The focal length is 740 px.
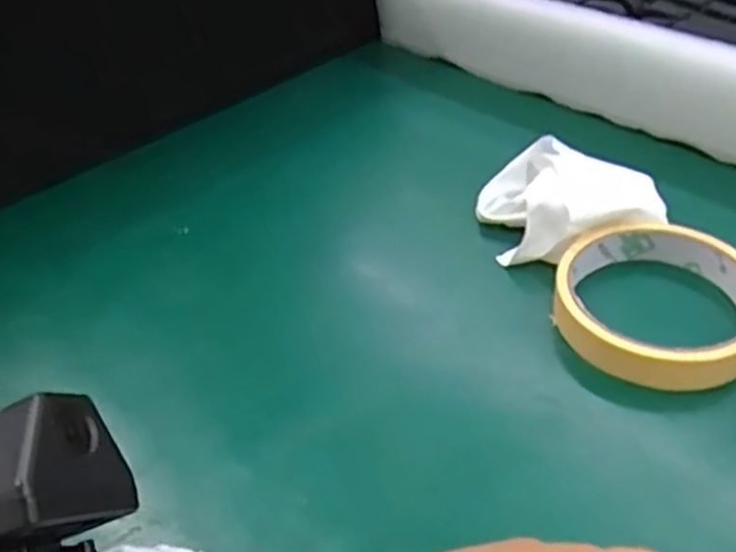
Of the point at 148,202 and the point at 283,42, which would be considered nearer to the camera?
the point at 148,202

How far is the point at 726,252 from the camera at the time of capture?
0.335 meters

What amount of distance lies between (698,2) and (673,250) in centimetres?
20.9

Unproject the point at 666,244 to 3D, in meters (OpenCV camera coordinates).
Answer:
(0.146, -0.015, 0.368)

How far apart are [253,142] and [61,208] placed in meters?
0.128

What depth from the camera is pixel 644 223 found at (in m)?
0.363

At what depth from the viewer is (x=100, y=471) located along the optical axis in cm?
16.4

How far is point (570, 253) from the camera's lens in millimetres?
356

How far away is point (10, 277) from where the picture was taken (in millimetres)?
445

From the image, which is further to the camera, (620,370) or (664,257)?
(664,257)

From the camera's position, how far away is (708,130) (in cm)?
42.5

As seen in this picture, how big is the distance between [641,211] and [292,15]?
1.297 ft

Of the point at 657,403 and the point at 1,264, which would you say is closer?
the point at 657,403

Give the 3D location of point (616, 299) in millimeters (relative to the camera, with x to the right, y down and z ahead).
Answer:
(119, 11, 360)

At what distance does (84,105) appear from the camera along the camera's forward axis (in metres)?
0.606

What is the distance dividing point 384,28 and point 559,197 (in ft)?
0.903

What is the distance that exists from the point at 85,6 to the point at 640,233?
36.0cm

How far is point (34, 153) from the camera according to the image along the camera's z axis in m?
0.603

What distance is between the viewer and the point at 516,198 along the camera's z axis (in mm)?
399

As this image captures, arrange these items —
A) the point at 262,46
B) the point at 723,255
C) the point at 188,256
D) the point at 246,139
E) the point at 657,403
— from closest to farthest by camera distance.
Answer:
1. the point at 657,403
2. the point at 723,255
3. the point at 188,256
4. the point at 246,139
5. the point at 262,46

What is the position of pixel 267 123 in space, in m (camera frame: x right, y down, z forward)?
(-0.069, -0.104, 0.507)

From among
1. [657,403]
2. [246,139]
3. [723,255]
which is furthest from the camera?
[246,139]

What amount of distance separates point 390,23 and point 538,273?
0.920 feet
